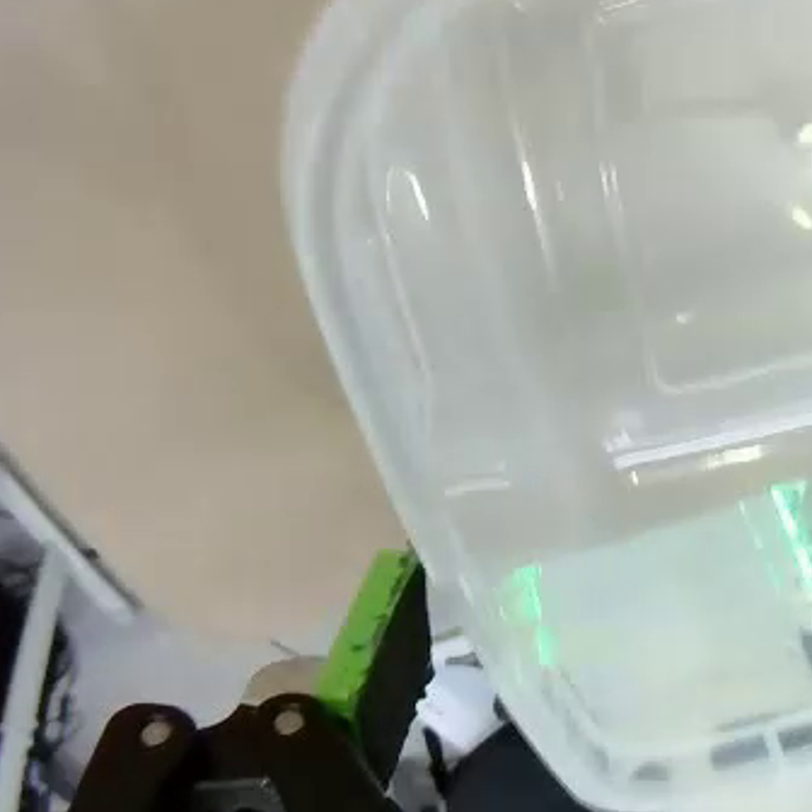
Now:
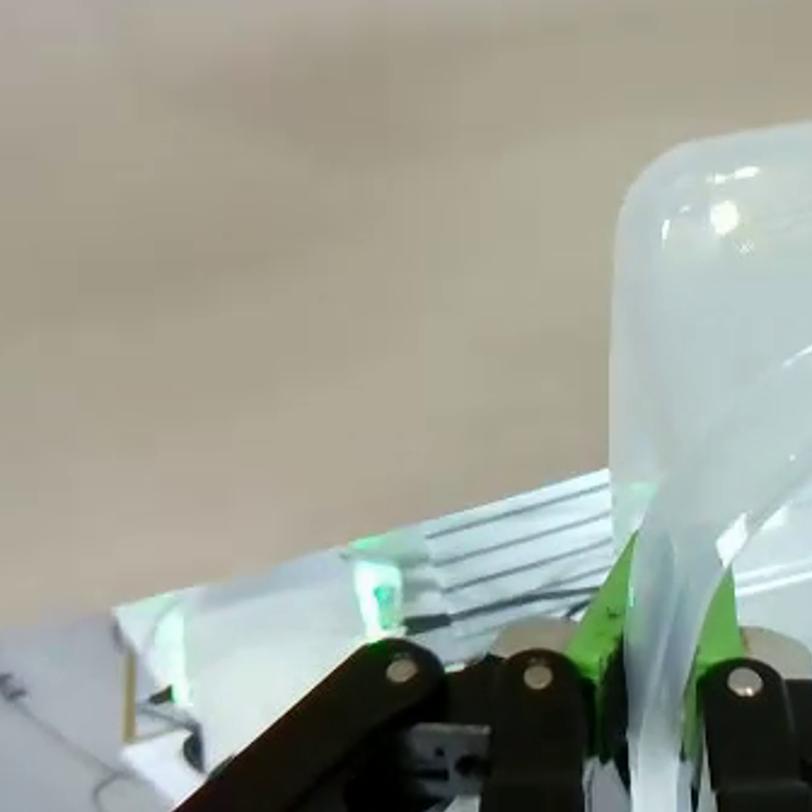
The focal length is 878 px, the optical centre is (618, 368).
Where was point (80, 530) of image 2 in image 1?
[467, 471]
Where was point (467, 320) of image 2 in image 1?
out of view
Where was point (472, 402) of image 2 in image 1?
out of view
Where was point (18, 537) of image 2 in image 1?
[353, 491]
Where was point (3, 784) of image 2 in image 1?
[208, 689]
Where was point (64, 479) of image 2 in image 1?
[449, 393]
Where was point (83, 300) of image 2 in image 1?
[525, 69]
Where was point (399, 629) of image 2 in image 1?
[808, 545]
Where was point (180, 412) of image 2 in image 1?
[677, 267]
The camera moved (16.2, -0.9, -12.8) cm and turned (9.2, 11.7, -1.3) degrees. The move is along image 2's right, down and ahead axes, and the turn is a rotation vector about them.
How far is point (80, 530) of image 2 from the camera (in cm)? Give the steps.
In image 1: (467, 471)
Lens distortion: too large to triangulate
Estimated depth ≈ 36.3 cm
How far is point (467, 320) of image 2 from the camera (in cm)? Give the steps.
In image 1: out of view, so can't triangulate
Estimated depth ≈ 38.3 cm
